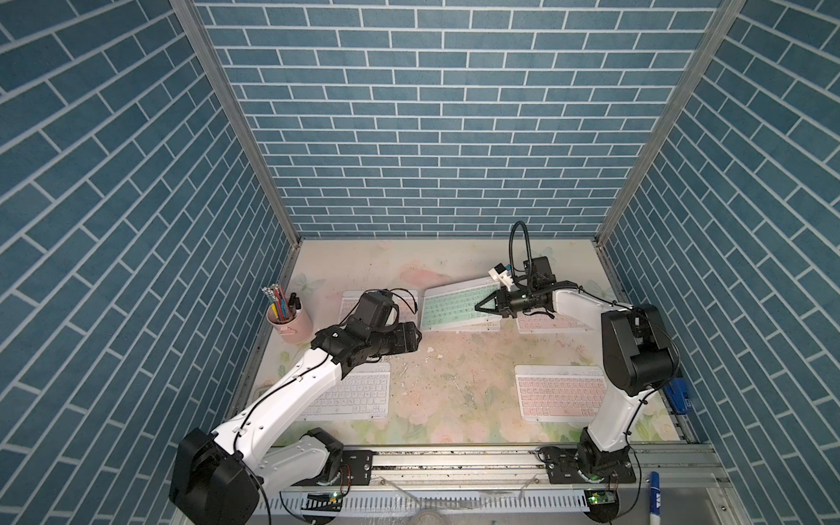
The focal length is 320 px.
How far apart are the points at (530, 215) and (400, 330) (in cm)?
73.3
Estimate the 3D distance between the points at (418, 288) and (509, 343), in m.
0.339
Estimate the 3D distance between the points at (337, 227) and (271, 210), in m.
0.230
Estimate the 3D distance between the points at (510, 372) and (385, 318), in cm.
45.4
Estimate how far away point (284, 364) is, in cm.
91.9
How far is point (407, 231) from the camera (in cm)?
125.6
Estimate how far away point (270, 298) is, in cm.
86.5
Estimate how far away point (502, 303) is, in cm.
82.2
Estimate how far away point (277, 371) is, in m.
0.909
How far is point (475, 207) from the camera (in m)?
1.160
